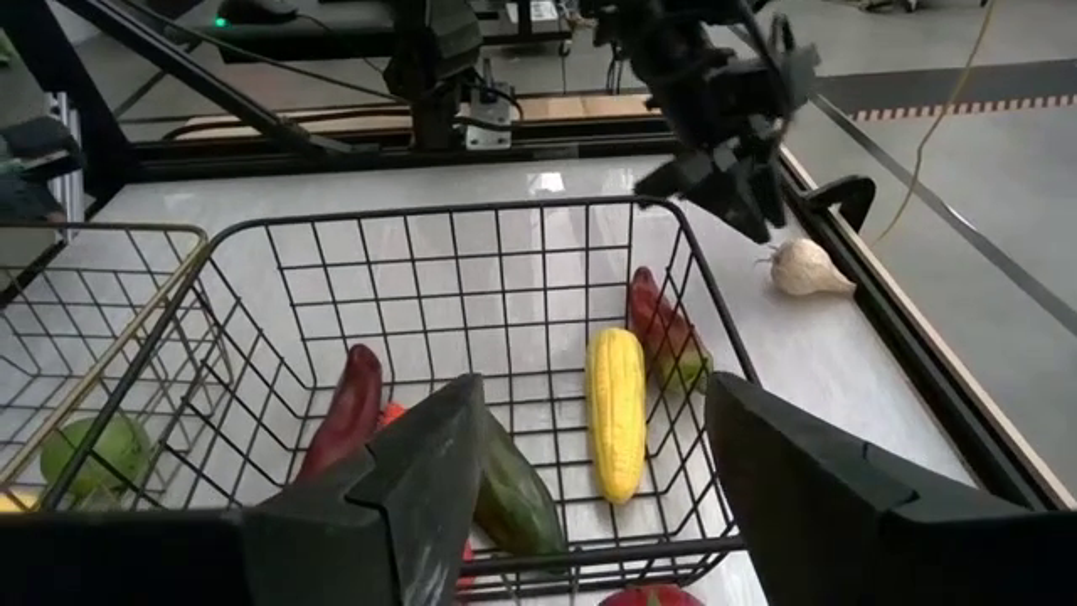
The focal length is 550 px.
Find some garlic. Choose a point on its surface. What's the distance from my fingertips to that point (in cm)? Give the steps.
Where the fingertips would meet: at (597, 399), depth ≈ 10.9 cm
Garlic: at (810, 266), depth ≈ 43.4 cm
Ahead = object depth - fingertip depth = 43.4 - 10.9 = 32.5 cm
Right of the fingertips ≈ 20.1 cm
Down from the fingertips ≈ -5.0 cm
Total distance = sqrt(ahead^2 + right^2 + down^2) = sqrt(32.5^2 + 20.1^2 + (-5.0)^2) = 38.5 cm
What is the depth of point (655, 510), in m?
0.324
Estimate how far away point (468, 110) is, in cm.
63.9
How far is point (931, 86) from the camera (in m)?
2.884
